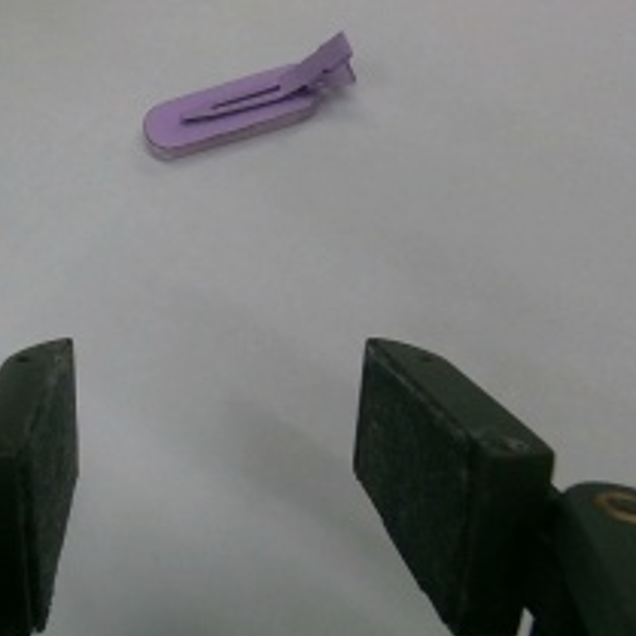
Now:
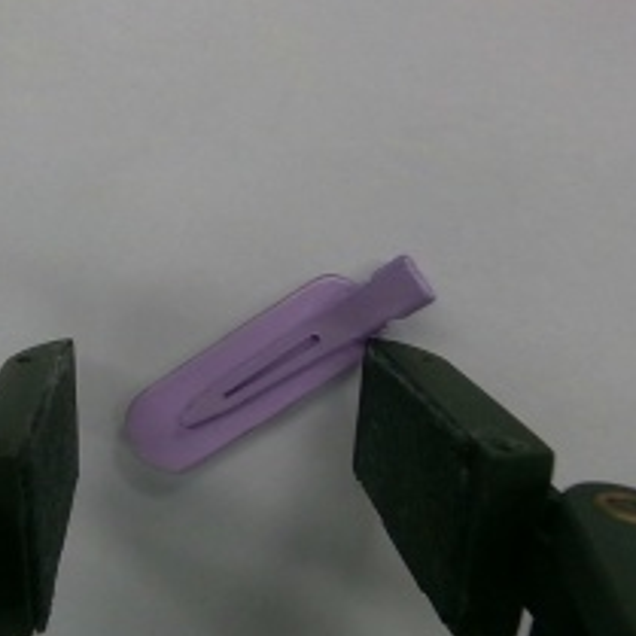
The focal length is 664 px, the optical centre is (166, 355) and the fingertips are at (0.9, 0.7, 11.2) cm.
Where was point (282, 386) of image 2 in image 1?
[255, 109]
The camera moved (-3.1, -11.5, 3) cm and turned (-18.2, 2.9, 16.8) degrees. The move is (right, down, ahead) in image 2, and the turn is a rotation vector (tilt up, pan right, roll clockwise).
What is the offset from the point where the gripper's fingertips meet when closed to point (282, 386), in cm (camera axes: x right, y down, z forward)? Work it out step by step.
In image 1: (255, 109)
Lens distortion: small
Without the rotation = (255, 109) rotated by (18.2, -2.9, -16.8) degrees = (111, -184)
Shift in y = -184 - 386 = -570 px
Pixels from centre = -184 - 355 = -539 px
Depth = (focal length × move down - pixels from centre × move ahead) / shift = (664 × (-11.5) - (-539) × 3) / (-570) = (-7636 - (-1617)) / (-570) = -6019 / (-570) = 10.6 cm
Right of the camera = (x - centre x) × depth / focal length = (282 - 166) × 10.6 / 664 = 1.9 cm
Down from the camera = (y - centre y) × depth / focal length = (386 - 355) × 10.6 / 664 = 0.5 cm
From the fingertips = (right, down, depth) - fingertips = (1.9, 0.5, 10.6) - (0.9, 0.7, 11.2) = (1.0, -0.2, -0.6) cm
Is that point where the fingertips would close? yes
